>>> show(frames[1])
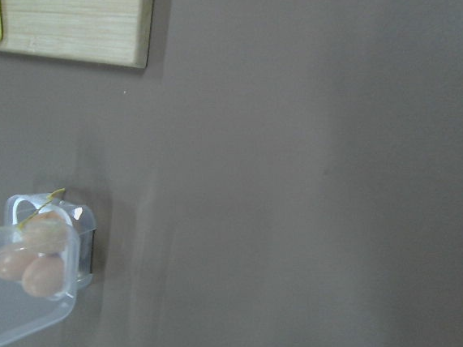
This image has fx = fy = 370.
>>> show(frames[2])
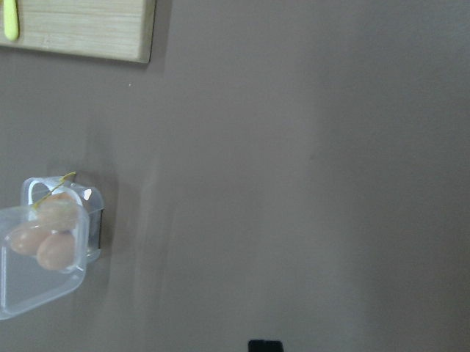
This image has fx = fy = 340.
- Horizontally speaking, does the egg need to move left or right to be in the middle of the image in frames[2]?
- right
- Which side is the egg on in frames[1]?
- left
